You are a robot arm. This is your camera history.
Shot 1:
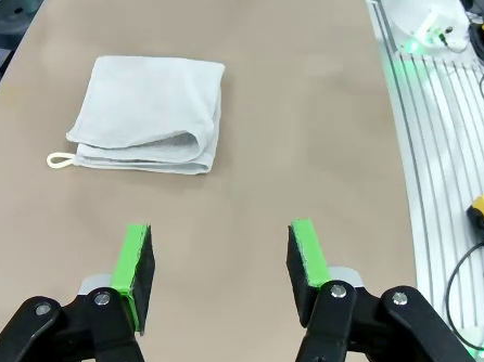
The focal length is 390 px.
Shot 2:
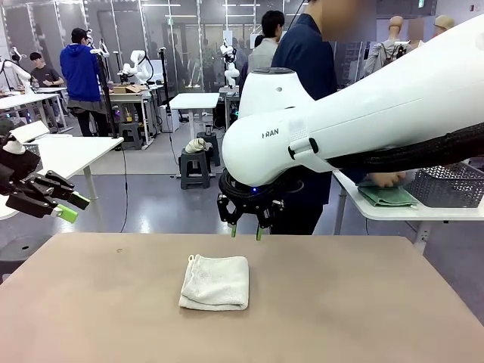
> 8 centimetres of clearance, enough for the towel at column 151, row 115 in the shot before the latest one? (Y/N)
N.
